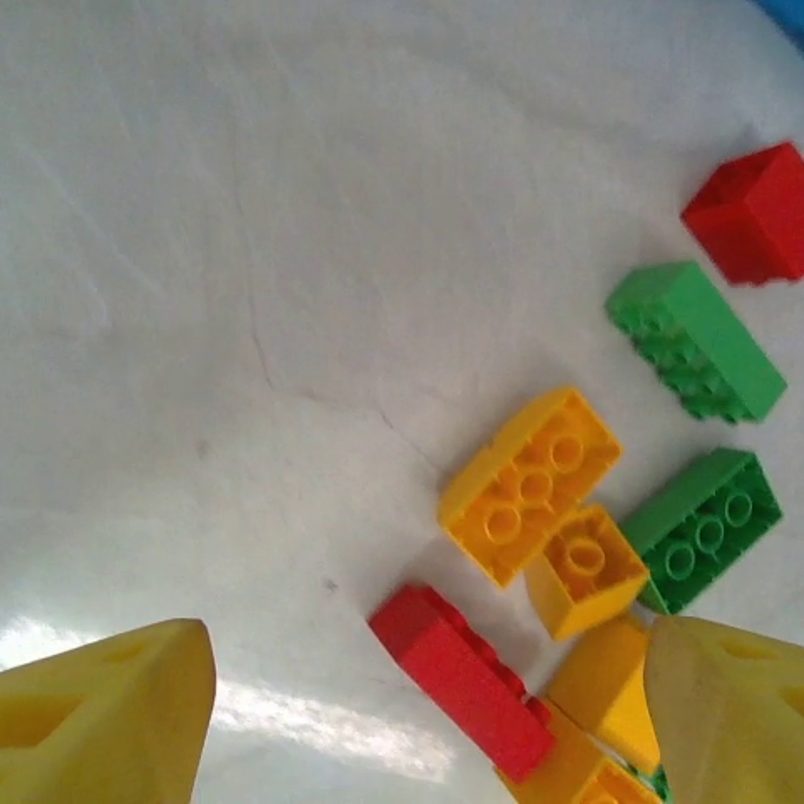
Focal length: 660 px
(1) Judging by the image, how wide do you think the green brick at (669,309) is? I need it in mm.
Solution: approximately 35 millimetres
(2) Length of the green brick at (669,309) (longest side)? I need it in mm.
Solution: approximately 70 millimetres
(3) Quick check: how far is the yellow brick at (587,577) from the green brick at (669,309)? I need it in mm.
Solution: approximately 94 millimetres
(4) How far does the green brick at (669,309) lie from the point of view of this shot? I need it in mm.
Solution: approximately 218 millimetres
